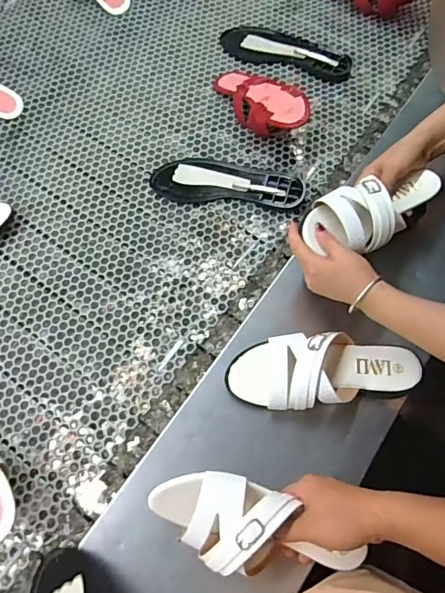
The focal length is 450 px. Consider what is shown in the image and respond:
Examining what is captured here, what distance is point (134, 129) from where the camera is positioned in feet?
2.637

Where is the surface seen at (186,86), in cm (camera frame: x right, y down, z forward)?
(-6.8, -40.0, 84.2)

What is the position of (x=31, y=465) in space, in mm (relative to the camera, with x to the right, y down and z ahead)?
(-257, 227, 598)

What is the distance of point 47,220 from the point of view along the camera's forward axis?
0.737 metres

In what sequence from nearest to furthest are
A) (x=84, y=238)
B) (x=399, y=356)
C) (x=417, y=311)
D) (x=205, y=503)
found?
(x=205, y=503) < (x=417, y=311) < (x=399, y=356) < (x=84, y=238)

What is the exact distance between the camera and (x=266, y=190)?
74.0cm

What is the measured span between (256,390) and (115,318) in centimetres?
24.3

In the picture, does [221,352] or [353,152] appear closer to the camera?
[221,352]

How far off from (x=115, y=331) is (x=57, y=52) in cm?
59.4

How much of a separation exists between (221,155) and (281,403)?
1.466ft

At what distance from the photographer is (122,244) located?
0.722m

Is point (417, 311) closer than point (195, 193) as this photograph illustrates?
Yes

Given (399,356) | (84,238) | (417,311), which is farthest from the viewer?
(84,238)

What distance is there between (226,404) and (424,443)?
89.4cm

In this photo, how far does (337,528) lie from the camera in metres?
0.471

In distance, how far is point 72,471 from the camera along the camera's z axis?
595mm

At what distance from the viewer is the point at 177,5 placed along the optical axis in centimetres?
91.1

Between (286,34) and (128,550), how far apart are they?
0.930m

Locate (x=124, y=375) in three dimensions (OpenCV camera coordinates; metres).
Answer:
(-0.142, 0.114, 0.641)

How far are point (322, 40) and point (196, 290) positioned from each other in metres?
0.586

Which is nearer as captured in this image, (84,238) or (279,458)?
(279,458)

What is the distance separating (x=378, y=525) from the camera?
0.448 m

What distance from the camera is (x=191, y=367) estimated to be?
0.642m
